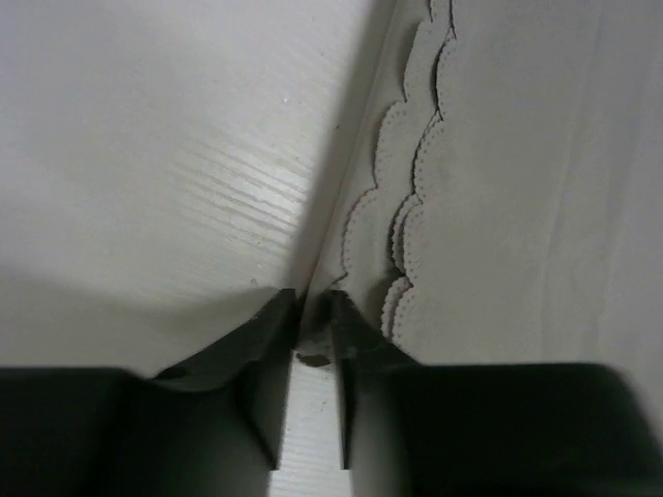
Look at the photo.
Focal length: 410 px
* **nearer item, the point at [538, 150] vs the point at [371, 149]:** point at [371, 149]
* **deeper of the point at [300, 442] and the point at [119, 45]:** point at [300, 442]
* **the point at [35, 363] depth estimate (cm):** 11.9
